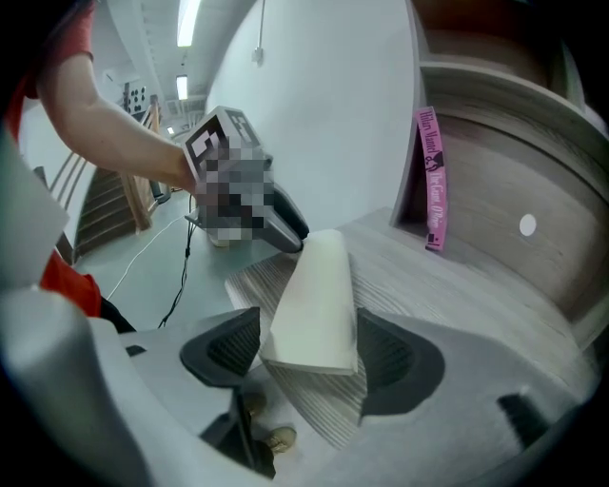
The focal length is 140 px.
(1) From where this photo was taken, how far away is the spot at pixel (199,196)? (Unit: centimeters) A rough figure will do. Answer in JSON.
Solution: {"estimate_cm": 14}
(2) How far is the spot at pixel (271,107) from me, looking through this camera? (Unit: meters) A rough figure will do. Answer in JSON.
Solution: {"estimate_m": 0.67}
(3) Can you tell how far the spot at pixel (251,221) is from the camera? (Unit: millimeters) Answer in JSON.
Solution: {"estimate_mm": 161}
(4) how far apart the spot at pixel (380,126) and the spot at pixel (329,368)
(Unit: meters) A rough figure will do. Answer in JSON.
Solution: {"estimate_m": 0.53}
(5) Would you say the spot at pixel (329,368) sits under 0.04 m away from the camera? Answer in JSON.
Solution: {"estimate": false}
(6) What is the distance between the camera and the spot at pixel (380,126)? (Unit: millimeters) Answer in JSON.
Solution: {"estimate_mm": 333}
